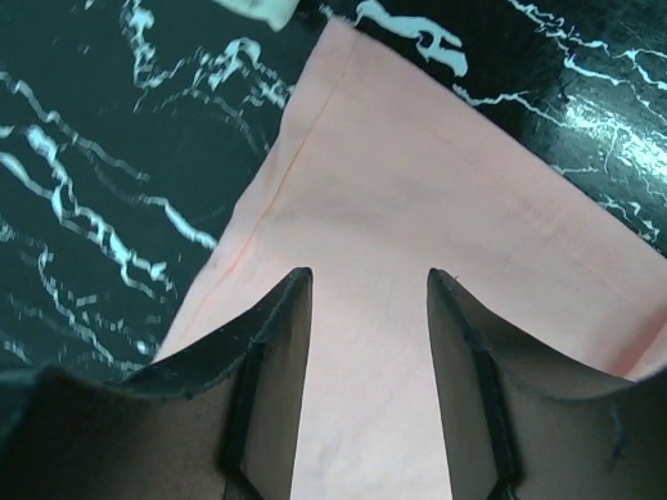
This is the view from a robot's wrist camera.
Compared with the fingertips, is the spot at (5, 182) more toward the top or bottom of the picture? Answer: The spot at (5, 182) is closer to the top edge than the fingertips.
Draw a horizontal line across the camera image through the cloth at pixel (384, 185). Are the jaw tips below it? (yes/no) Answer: Yes.
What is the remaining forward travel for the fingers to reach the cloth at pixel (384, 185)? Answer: 7.7 cm in the pointing direction.
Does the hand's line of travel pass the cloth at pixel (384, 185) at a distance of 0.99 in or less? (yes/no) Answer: No
